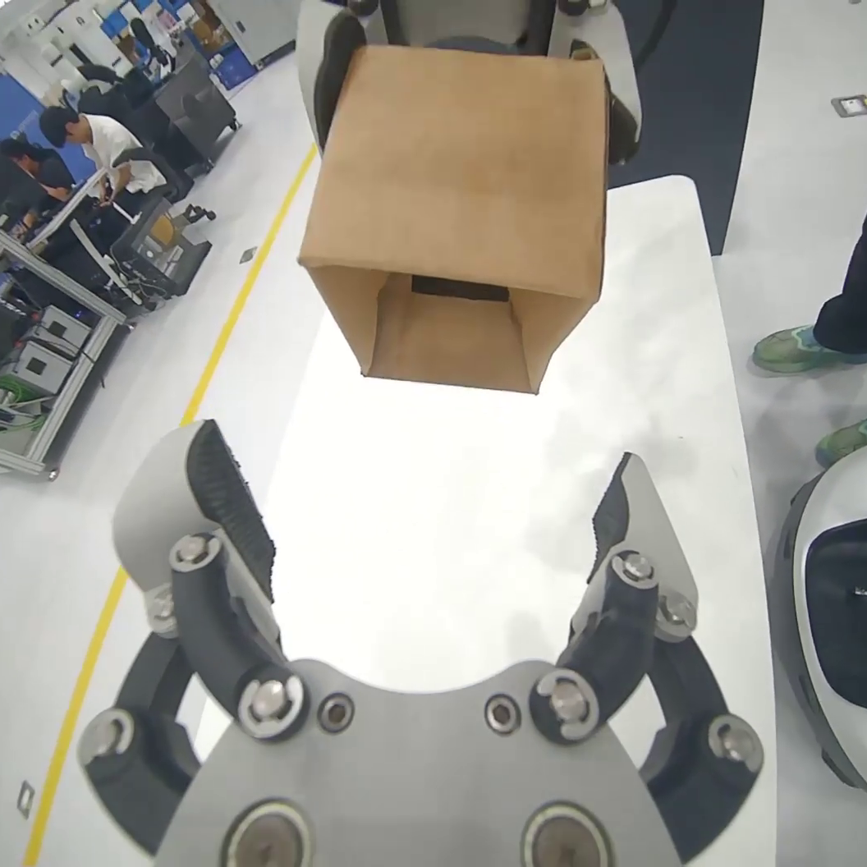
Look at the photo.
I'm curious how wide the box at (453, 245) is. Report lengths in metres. approx. 0.08 m
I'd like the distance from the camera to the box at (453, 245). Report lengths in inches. approx. 4 in
